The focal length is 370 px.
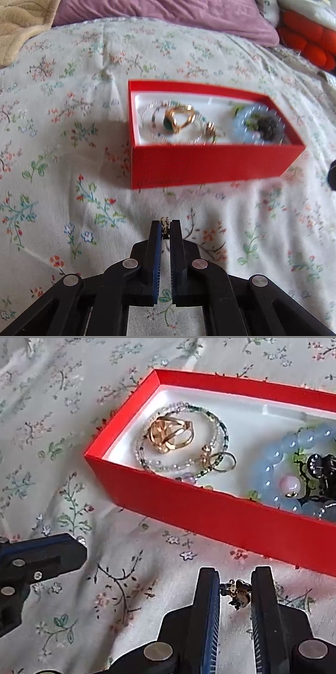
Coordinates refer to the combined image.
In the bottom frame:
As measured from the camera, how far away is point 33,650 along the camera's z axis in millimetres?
231

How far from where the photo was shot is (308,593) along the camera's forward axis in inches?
7.65

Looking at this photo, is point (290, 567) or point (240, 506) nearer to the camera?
point (240, 506)

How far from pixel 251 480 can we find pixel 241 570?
55mm

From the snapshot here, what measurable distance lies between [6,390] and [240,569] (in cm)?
46.3

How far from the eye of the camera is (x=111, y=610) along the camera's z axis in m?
0.233

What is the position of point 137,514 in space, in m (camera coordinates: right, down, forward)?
(-0.023, 0.007, 0.270)

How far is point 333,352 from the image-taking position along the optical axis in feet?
0.972

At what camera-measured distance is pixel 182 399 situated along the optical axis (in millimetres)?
268

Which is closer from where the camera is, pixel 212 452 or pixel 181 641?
pixel 181 641

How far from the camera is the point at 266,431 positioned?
9.11 inches

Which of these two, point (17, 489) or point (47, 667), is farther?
point (17, 489)

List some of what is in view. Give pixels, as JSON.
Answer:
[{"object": "thin bead bracelet", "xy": [189, 441]}, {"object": "small ring", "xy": [223, 461]}, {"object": "pale blue bead bracelet", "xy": [317, 471]}, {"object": "small dark earring", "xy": [238, 595]}]

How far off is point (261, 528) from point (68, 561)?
0.115 m

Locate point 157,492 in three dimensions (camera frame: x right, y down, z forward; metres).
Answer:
(-0.006, -0.008, 0.224)

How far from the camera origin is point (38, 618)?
246mm

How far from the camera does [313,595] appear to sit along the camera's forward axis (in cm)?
19.2

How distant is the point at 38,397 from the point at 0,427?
0.194ft
